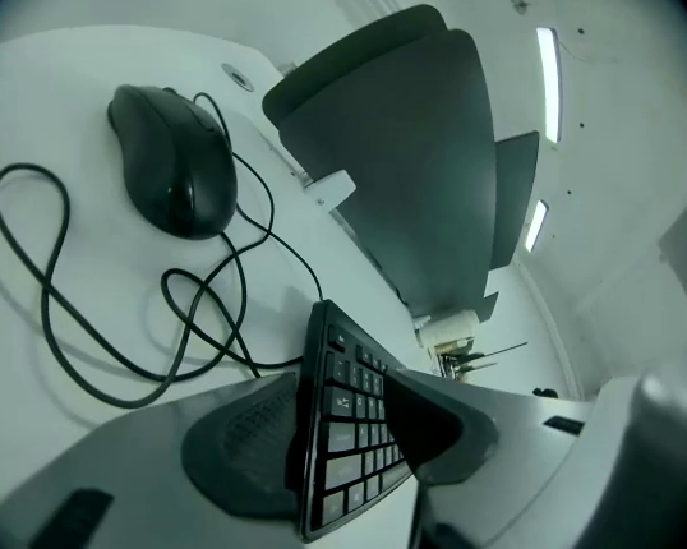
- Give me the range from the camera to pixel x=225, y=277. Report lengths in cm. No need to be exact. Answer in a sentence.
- Along the camera's viewing axis, pixel x=225, y=277 is 10 centimetres out.
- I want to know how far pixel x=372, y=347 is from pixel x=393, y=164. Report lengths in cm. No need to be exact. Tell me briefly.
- Straight-line distance, pixel x=372, y=347 to pixel x=393, y=164: 21 centimetres.
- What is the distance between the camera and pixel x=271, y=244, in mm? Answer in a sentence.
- Pixel x=271, y=244 appears at a camera distance of 142 millimetres.
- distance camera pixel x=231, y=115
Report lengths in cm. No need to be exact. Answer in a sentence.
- The z-distance from the camera to pixel x=231, y=115 is 15 centimetres.
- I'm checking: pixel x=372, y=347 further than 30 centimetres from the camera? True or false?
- false
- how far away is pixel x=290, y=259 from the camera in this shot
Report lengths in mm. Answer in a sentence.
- From the viewpoint of this photo, pixel x=290, y=259 is 156 millimetres away.
